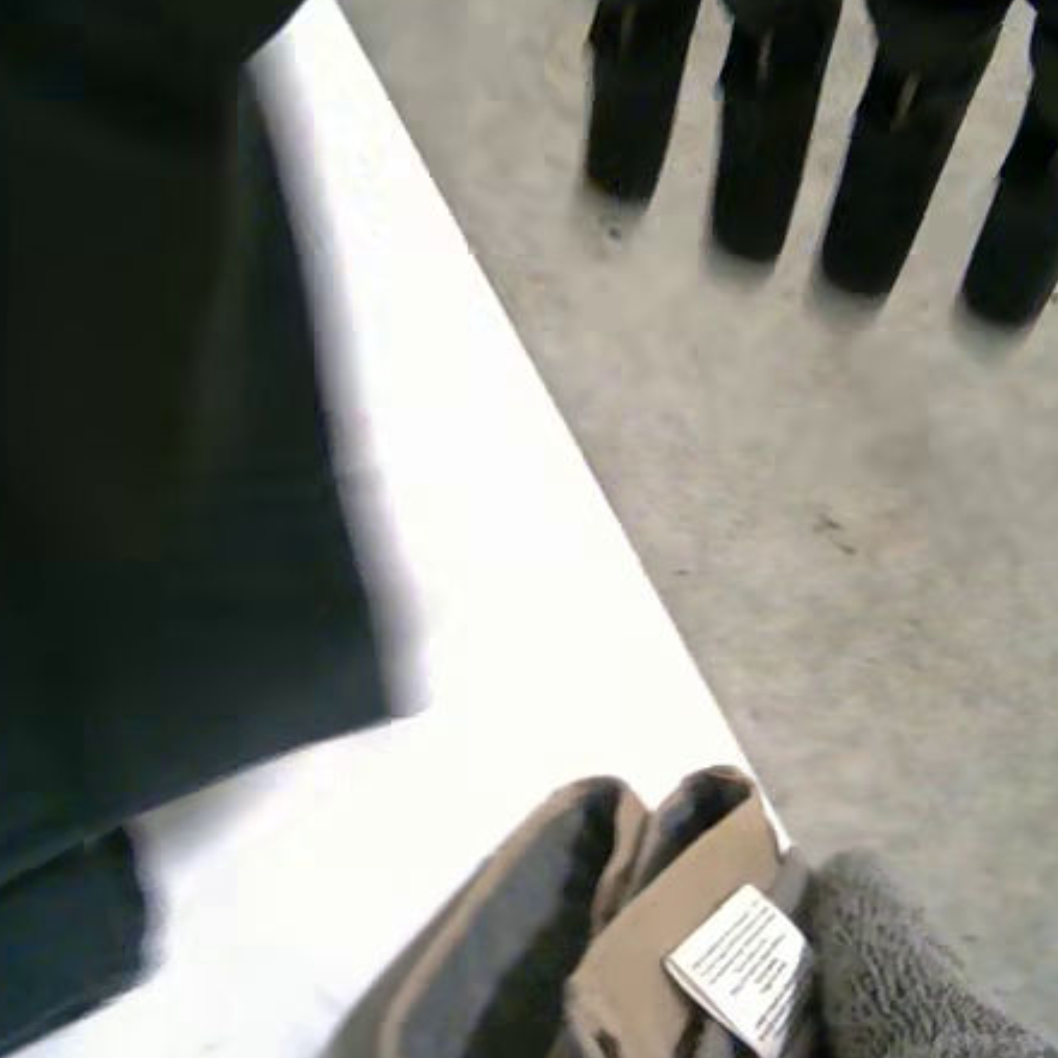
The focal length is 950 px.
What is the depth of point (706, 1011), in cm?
21.8
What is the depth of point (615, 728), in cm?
40.0
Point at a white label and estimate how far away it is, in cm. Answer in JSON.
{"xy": [744, 958], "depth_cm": 23.3}
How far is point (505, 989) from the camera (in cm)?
21.6
